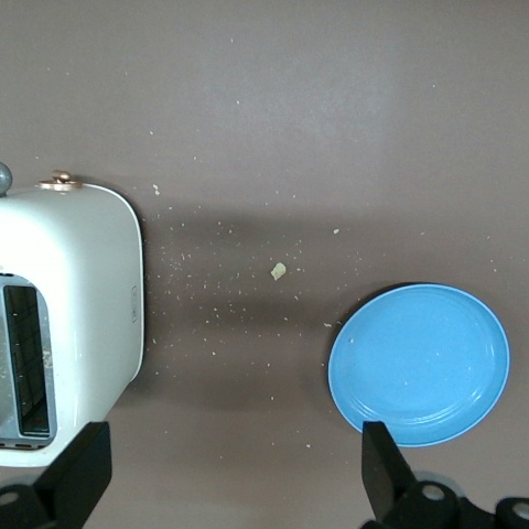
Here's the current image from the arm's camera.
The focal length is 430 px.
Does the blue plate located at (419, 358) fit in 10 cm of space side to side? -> No.
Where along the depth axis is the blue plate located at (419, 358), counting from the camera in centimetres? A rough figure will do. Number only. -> 48
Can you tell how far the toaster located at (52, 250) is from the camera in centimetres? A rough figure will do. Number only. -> 30
